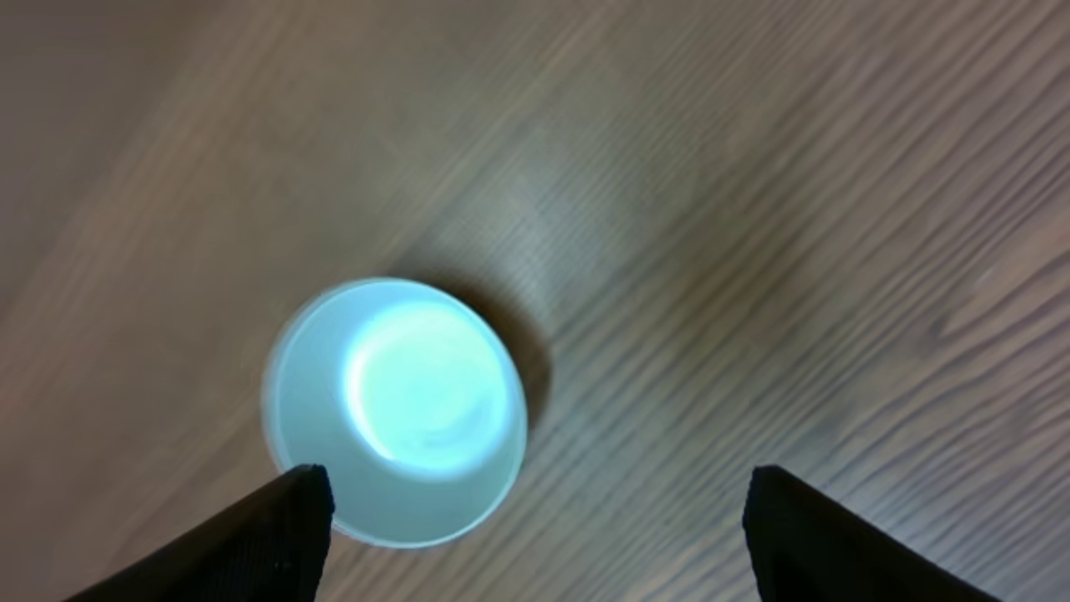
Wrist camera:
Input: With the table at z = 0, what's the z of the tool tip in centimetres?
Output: 17.8
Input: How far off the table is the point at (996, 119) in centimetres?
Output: 0.0
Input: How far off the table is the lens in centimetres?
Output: 26.8
